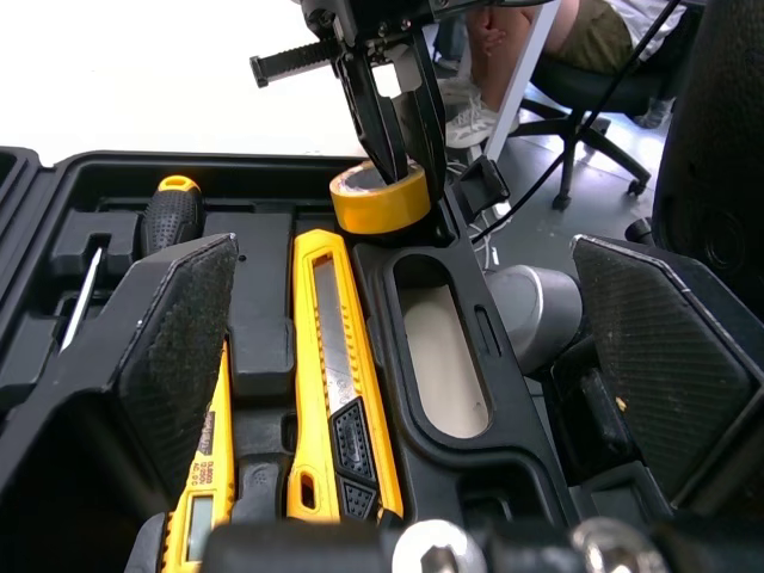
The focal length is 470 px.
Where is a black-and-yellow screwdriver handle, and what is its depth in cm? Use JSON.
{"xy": [173, 217], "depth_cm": 20.6}
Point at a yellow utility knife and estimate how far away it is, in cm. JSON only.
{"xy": [343, 478], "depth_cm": 15.0}
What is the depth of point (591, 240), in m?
0.094
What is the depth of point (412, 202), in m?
0.211
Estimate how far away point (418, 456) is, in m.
0.158
